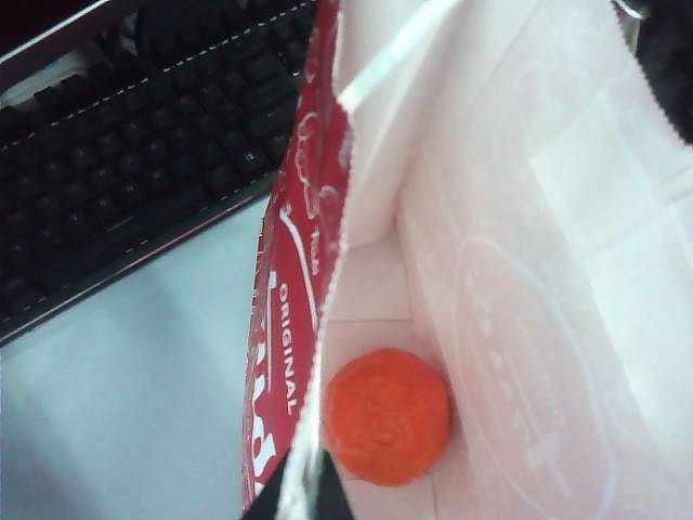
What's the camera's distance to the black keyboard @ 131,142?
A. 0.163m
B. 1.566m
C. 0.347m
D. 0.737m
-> C.
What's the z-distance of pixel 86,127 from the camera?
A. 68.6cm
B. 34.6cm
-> B.
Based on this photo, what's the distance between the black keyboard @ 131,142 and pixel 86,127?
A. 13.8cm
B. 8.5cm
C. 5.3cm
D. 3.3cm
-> D.
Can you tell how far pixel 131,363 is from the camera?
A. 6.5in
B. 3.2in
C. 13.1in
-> C.
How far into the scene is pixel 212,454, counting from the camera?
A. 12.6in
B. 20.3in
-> A.
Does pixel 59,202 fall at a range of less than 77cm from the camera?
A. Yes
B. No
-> A.
